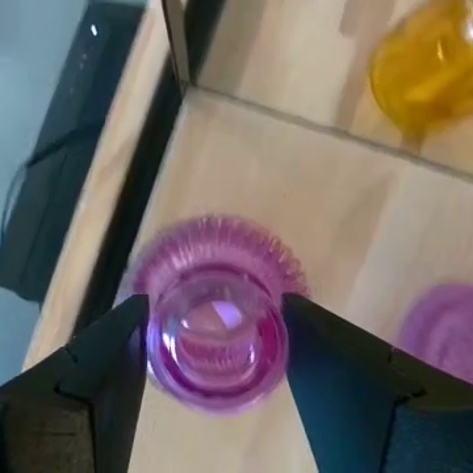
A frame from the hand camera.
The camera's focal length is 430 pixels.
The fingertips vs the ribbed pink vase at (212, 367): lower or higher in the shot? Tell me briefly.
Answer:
The fingertips are higher in the shot.
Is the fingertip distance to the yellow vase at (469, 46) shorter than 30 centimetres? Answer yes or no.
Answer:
yes
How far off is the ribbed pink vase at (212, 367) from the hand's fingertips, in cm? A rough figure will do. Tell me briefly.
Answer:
I'd put it at 2 centimetres.
